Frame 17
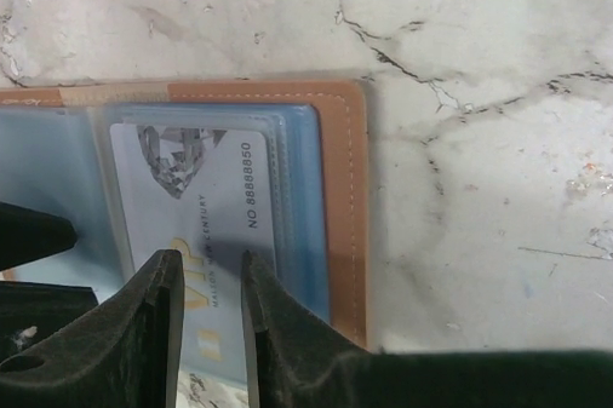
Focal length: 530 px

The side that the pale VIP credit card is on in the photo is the left.
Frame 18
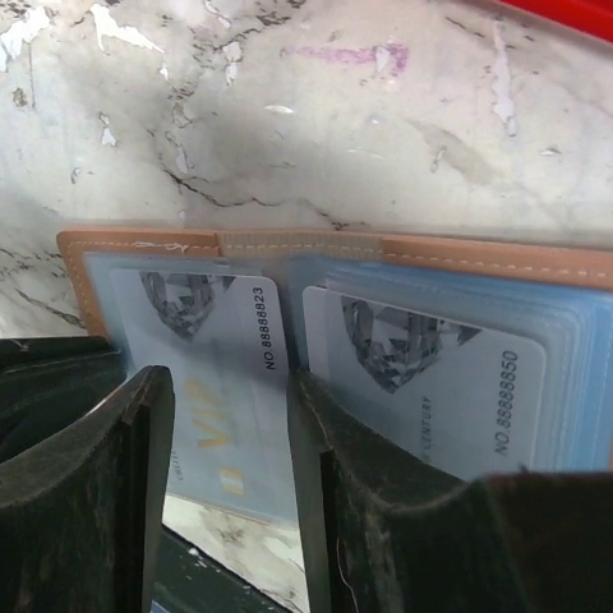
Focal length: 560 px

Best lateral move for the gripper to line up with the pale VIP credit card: right.
